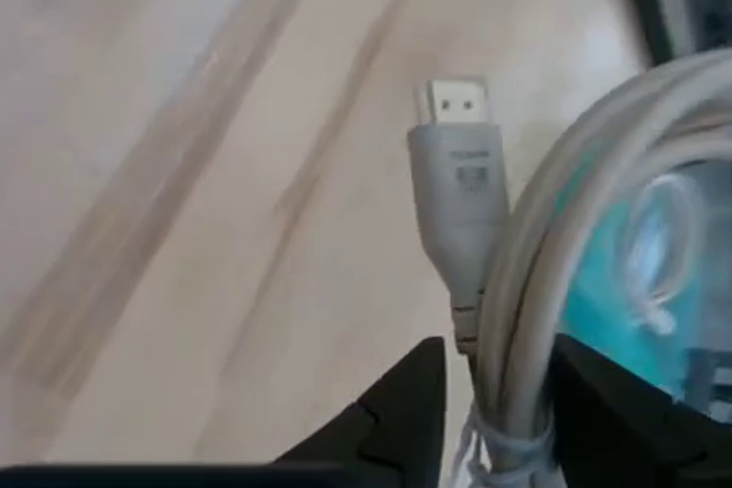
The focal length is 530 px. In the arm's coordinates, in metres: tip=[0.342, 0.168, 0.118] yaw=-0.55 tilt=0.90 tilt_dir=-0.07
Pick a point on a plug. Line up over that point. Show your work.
Plug: pixel (457, 150)
Going straight down, the gripper lands at: (215, 318)
Gap right in the picture ≈ -0.011 m (as if seen from straight overhead; perspective puts the point's pixel right of the landing spot)
Gap up in the picture ≈ 0.040 m
Picture right, in the arm's axes = (cos(yaw), sin(yaw)) = (cos(-0.55), sin(-0.55)) = (0.853, -0.523)
Picture up, in the arm's axes = (-sin(yaw), cos(yaw)) = (0.523, 0.853)
Move = gap right × picture right + gap up × picture up = -0.011 × (0.853, -0.523) + 0.040 × (0.523, 0.853) = (0.012, 0.040) m
New position = tip + move = (0.342, 0.168) + (0.012, 0.040) = (0.354, 0.208) m
Distance to move = √(0.012² + 0.040²) = 0.042 m
Lined up before moving (within 0.02 m)? 0.042 ≥ 0.02, so no
